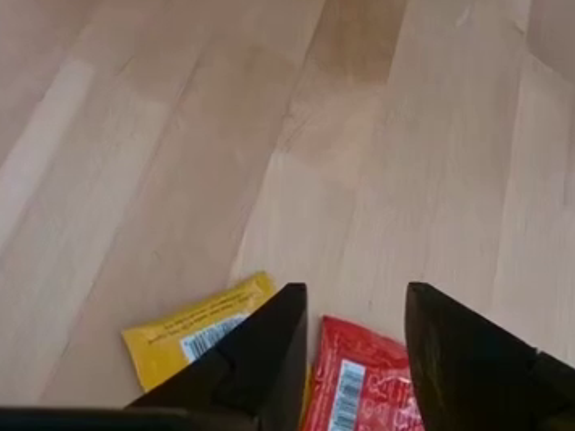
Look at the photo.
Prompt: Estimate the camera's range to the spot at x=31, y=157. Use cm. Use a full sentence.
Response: From the viewpoint of this photo, the spot at x=31, y=157 is 19.5 cm away.

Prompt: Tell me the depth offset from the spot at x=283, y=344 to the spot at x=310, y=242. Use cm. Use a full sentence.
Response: Behind the spot at x=283, y=344, at a greater camera distance, sits the spot at x=310, y=242, by 16.0 cm.

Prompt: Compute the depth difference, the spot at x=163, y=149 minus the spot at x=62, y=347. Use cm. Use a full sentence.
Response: The distance from the camera to the spot at x=163, y=149 exceeds that to the spot at x=62, y=347 by 3.7 cm.

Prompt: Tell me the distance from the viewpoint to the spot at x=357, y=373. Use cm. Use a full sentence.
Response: The camera's distance to the spot at x=357, y=373 comes out to 22.3 cm.

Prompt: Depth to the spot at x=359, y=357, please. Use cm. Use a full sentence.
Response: The spot at x=359, y=357 is at a depth of 22.5 cm.

